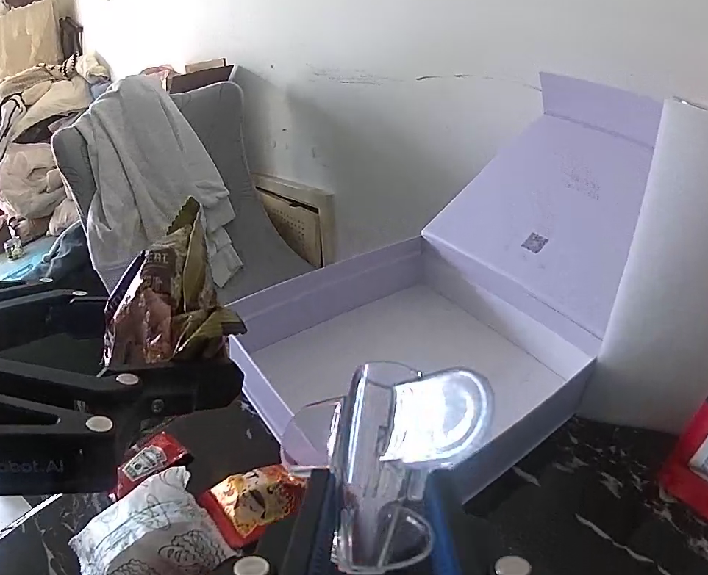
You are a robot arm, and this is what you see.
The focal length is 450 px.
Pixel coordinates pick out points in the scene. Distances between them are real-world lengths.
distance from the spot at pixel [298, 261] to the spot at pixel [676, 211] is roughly 892 millimetres
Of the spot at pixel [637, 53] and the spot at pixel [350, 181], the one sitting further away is the spot at pixel [350, 181].
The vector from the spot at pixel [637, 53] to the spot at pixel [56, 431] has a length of 630 millimetres.
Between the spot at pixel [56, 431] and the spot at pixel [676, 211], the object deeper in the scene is the spot at pixel [676, 211].
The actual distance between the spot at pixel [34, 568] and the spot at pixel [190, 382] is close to 243 millimetres.
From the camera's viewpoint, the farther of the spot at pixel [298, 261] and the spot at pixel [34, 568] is the spot at pixel [298, 261].
